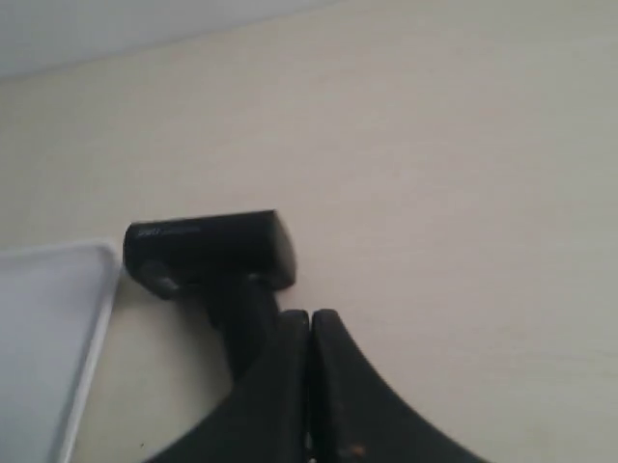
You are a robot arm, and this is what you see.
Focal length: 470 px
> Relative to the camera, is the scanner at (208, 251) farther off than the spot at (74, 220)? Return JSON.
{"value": false}
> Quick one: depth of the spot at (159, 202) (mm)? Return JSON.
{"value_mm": 404}
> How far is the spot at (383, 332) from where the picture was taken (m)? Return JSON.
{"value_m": 0.287}
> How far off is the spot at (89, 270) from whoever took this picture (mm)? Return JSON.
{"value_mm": 373}
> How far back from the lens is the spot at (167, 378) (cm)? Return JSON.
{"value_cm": 30.2}
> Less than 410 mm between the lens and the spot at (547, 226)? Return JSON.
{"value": true}
